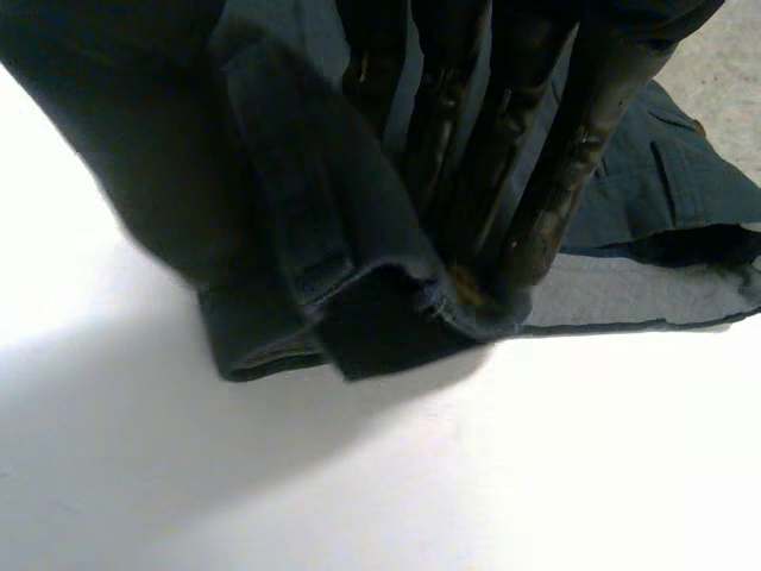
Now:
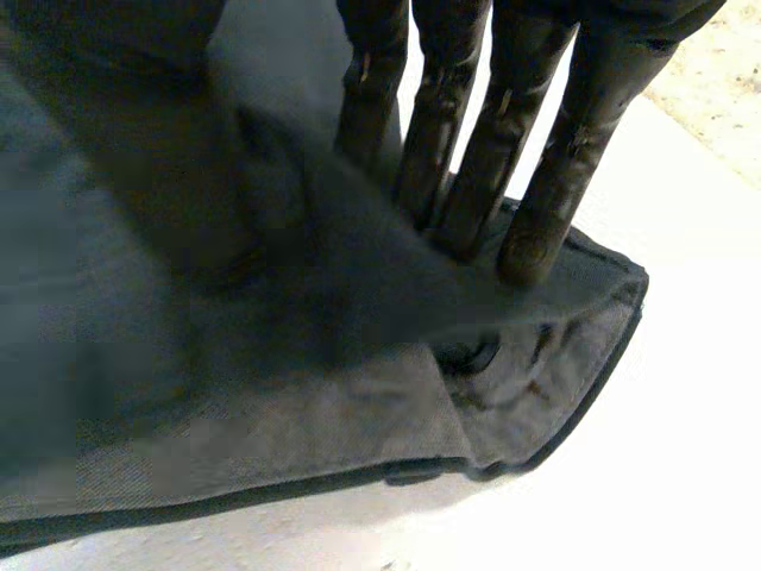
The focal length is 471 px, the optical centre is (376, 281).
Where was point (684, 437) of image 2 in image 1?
[709, 410]
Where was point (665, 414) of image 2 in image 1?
[695, 390]
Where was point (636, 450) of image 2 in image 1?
[673, 413]
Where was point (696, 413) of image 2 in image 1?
[719, 393]
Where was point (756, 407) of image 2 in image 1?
out of view
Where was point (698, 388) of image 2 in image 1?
[721, 374]
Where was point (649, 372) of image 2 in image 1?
[684, 355]
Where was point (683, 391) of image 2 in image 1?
[709, 375]
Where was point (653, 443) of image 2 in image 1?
[686, 410]
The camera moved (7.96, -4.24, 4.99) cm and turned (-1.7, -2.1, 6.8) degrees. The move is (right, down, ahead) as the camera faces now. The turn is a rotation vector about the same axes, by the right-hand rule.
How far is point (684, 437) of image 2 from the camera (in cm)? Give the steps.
In image 1: (709, 410)
Lens distortion: small
With the camera's turn undone = (709, 410) rotated by (1.7, 2.1, -6.8) degrees = (746, 356)
Parallax in y = 356 − 437 = -81 px
Pixels from centre = 356 − 281 = 75 px
Depth = (focal length × move down − pixels from centre × move ahead) / parallax = (471 × (-4.24) − 75 × 4.99) / (-81) = (-1997.04 − 374.25) / (-81) = -2371.29 / (-81) = 29.3 cm
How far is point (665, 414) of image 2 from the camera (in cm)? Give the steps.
In image 1: (695, 390)
Lens distortion: small
With the camera's turn undone = (695, 390) rotated by (1.7, 2.1, -6.8) degrees = (729, 338)
Parallax in y = 338 − 414 = -76 px
Pixels from centre = 338 − 281 = 57 px
Depth = (focal length × move down − pixels from centre × move ahead) / parallax = (471 × (-4.24) − 57 × 4.99) / (-76) = (-1997.04 − 284.43) / (-76) = -2281.47 / (-76) = 30.0 cm
